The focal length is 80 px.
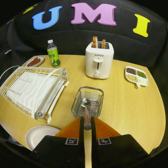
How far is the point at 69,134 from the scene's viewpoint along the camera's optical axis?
0.078 metres

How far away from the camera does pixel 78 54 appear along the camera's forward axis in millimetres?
644

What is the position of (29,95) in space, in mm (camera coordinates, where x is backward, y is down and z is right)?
(-304, 59, -260)

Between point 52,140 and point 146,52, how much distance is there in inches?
32.78

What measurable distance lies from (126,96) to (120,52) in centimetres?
47.4

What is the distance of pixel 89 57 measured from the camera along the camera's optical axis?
293 mm

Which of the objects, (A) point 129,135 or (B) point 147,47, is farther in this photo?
(B) point 147,47

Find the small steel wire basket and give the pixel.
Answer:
[76, 103]

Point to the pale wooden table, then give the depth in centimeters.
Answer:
[131, 110], 23.9 centimeters

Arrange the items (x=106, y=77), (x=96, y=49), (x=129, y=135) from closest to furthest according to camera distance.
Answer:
(x=129, y=135) < (x=96, y=49) < (x=106, y=77)

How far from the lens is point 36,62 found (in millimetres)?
516

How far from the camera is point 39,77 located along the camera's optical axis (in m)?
0.385

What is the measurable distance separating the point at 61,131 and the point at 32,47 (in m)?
0.924

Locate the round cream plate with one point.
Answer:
[38,135]

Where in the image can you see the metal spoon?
(86, 114)

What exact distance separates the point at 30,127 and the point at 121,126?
0.336m

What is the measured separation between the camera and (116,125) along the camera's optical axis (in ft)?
0.676

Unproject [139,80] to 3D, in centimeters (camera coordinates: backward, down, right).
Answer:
(-33.3, -2.3, 28.6)

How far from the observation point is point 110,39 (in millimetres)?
486

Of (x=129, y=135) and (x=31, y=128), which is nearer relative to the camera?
(x=129, y=135)

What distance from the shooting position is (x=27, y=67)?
14.66 inches

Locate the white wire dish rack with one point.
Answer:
(34, 90)
